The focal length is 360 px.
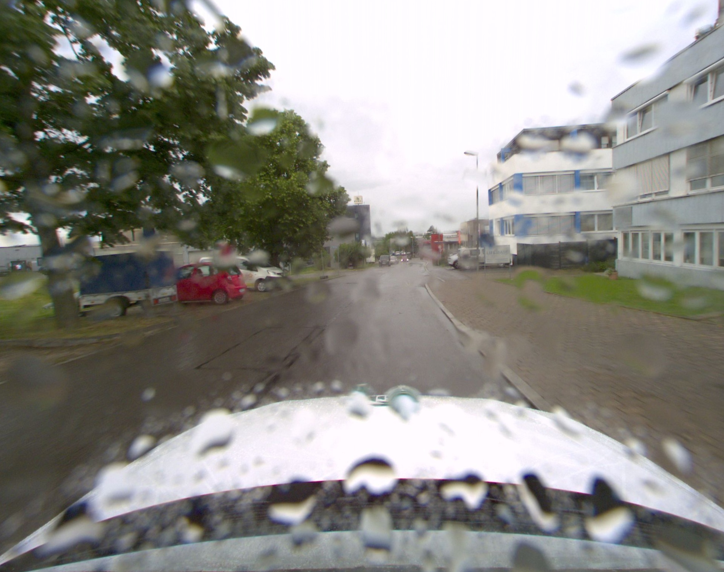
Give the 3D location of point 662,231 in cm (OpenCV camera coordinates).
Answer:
(1424, -255, 1638)

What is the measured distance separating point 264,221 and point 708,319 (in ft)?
52.0

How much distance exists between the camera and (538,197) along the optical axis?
27.6 metres

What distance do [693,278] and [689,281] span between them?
0.28 meters

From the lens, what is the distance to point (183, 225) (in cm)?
1099

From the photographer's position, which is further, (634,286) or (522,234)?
(522,234)

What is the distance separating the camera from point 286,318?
31.4 ft

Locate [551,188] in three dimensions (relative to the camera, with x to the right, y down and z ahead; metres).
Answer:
(15.00, -7.58, 27.56)

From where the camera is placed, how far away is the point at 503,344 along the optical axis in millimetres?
5986

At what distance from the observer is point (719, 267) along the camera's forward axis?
1340cm

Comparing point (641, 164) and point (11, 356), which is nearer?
point (11, 356)

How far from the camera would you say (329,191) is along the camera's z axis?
21527 mm

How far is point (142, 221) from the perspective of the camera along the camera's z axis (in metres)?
9.11

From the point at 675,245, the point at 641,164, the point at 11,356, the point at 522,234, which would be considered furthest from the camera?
the point at 522,234

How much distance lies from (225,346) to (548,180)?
28.5m

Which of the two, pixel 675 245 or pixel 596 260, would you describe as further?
pixel 596 260

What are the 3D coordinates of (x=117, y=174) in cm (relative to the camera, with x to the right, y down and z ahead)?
(-659, -300, 996)

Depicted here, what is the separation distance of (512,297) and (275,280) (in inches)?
445

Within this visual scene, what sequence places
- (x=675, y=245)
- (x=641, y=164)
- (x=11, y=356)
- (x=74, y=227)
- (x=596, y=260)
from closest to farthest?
(x=11, y=356) → (x=74, y=227) → (x=675, y=245) → (x=641, y=164) → (x=596, y=260)

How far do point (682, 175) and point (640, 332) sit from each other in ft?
45.6

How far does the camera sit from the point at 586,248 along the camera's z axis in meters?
24.2

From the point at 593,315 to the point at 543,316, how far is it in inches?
38.6

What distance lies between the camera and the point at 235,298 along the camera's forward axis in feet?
48.1
